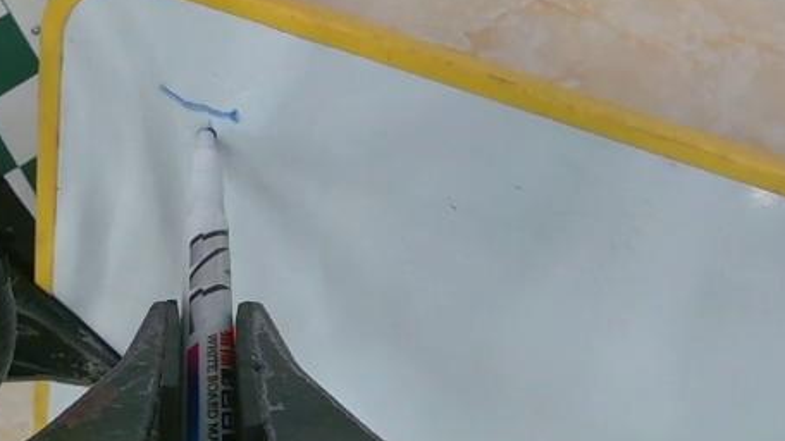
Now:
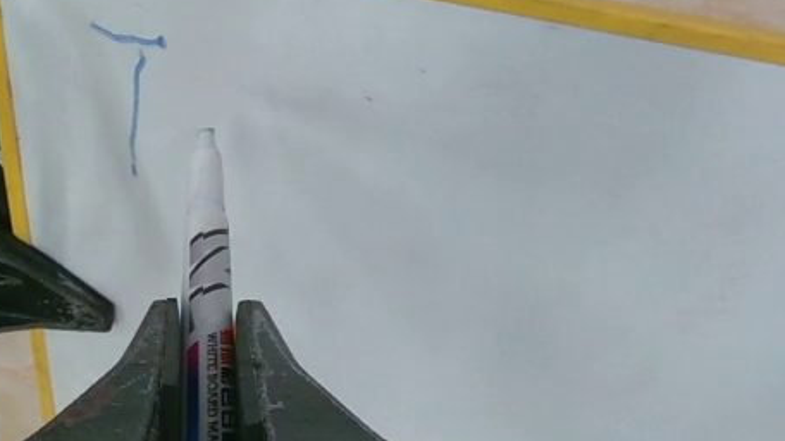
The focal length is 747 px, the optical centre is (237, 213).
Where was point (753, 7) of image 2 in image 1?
[777, 36]
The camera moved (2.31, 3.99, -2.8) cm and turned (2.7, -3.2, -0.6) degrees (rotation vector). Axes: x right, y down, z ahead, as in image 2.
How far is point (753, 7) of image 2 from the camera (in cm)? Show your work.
In image 1: (777, 36)
Lens distortion: too large to triangulate
Depth by eye ~ 39.1 cm
